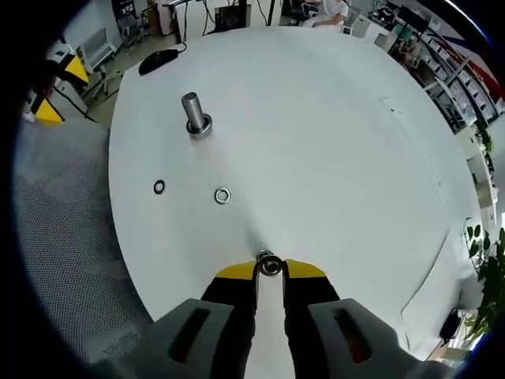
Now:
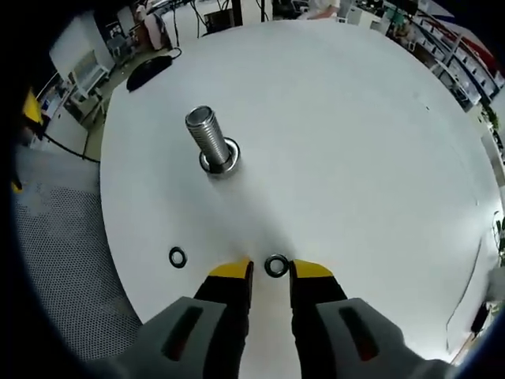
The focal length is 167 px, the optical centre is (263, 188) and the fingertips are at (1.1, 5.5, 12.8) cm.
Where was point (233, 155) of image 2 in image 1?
[207, 124]
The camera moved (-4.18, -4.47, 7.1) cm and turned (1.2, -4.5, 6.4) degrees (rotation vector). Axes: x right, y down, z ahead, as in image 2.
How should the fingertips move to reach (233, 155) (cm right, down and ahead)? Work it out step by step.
In image 1: (207, 124)
Lens distortion: too large to triangulate
Depth: about 13.6 cm
Right of the camera: about -2.6 cm
Down from the camera: about -2.8 cm
Offset = (right, down, depth) - fingertips = (-2.6, -2.8, 13.6) - (1.1, 5.5, 12.8) = (-3.7, -8.3, 0.8) cm
If I closed now, would that point be between the fingertips? no
